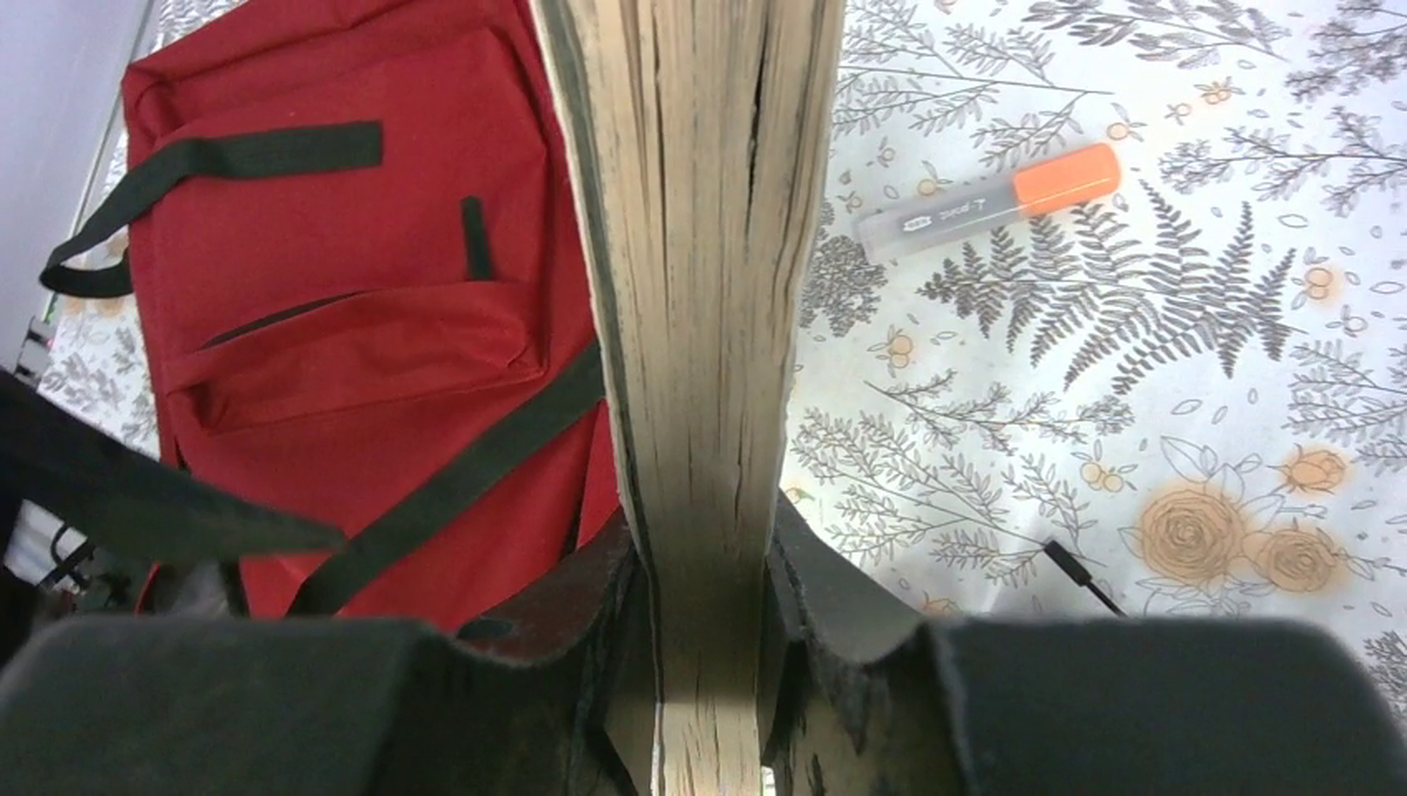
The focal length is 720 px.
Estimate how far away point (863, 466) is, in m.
0.361
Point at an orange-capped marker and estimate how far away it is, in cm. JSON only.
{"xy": [991, 199], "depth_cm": 34.1}
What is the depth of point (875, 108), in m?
0.366
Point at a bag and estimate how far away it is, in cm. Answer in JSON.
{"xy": [365, 334], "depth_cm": 37.3}
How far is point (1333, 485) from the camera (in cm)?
30.4
